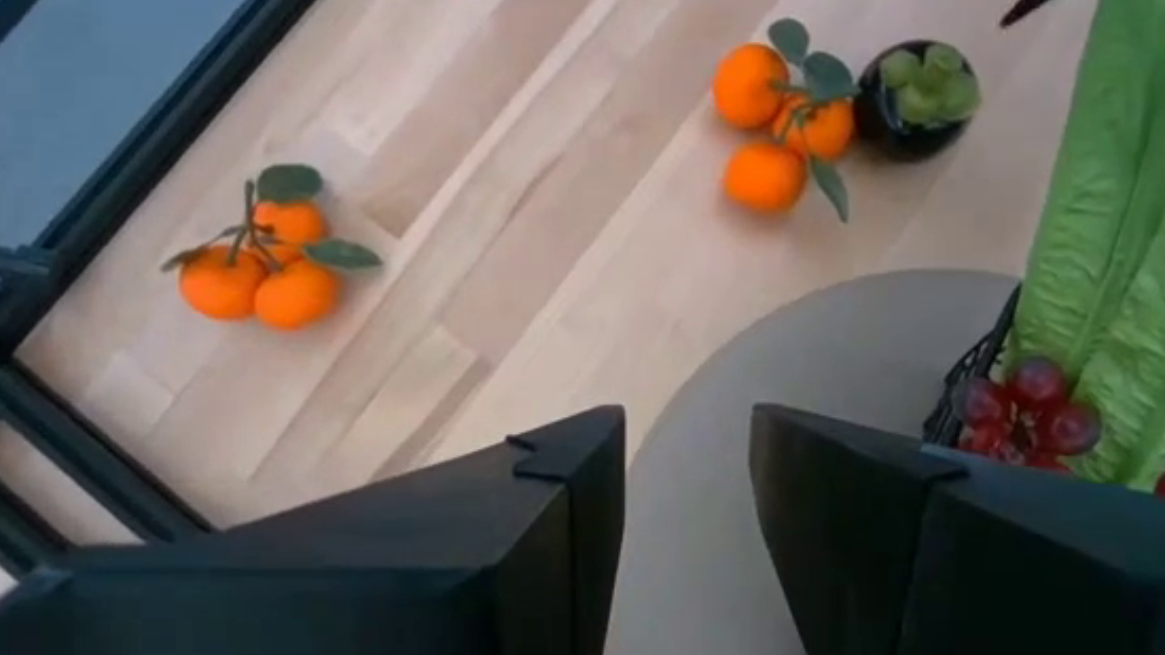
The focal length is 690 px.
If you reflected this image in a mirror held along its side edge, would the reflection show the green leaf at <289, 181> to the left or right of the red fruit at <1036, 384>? right
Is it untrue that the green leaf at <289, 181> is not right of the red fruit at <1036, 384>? no
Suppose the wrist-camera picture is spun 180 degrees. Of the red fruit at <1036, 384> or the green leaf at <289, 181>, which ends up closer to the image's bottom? the green leaf
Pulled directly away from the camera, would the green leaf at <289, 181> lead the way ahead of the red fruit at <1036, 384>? yes
